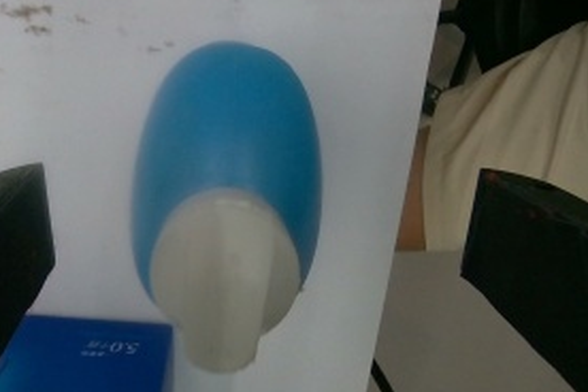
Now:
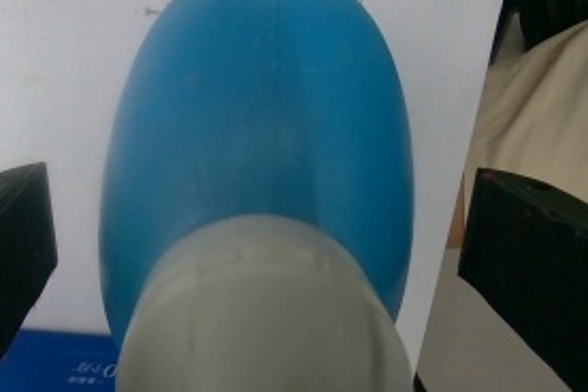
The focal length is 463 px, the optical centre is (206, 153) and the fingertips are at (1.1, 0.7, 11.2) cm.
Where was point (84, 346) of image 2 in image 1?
[91, 328]
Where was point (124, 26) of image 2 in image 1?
[130, 61]
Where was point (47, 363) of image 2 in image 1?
[61, 340]
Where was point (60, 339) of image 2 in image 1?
[70, 323]
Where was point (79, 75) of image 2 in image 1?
[93, 100]
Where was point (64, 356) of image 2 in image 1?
[75, 336]
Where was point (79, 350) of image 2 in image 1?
[88, 331]
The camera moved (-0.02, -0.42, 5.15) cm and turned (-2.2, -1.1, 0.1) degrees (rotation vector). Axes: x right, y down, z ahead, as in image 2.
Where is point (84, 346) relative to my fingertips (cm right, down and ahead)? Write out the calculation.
In image 1: (91, 328)
Lens distortion: small
Corrected for the turn = (91, 328) rotated by (2.2, 1.1, -0.1) degrees = (102, 307)
Shift in y = 307 - 346 = -39 px
Pixels from centre = 307 - 153 = 154 px
Depth = (focal length × move down - pixels from centre × move ahead) / shift = (463 × (-0.42) - 154 × 5.15) / (-39) = (-194.46 - 793.1) / (-39) = -987.56 / (-39) = 25.3 cm
Right of the camera = (x - centre x) × depth / focal length = (84 - 206) × 25.3 / 463 = -6.7 cm
Down from the camera = (y - centre y) × depth / focal length = (346 - 153) × 25.3 / 463 = 10.5 cm
From the fingertips = (right, down, depth) - fingertips = (-6.7, 10.5, 25.3) - (1.1, 0.7, 11.2) = (-7.8, 9.8, 14.1) cm
Would closing now pinch that exact spot? no
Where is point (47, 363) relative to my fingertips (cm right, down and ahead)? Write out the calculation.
In image 1: (61, 340)
Lens distortion: small
Corrected for the turn = (61, 340) rotated by (2.2, 1.1, -0.1) degrees = (73, 319)
Shift in y = 319 - 363 = -44 px
Pixels from centre = 319 - 153 = 166 px
Depth = (focal length × move down - pixels from centre × move ahead) / shift = (463 × (-0.42) - 166 × 5.15) / (-44) = (-194.46 - 854.9) / (-44) = -1049.36 / (-44) = 23.8 cm
Right of the camera = (x - centre x) × depth / focal length = (47 - 206) × 23.8 / 463 = -8.2 cm
Down from the camera = (y - centre y) × depth / focal length = (363 - 153) × 23.8 / 463 = 10.8 cm
From the fingertips = (right, down, depth) - fingertips = (-8.2, 10.8, 23.8) - (1.1, 0.7, 11.2) = (-9.3, 10.1, 12.6) cm
Would closing now pinch that exact spot? no
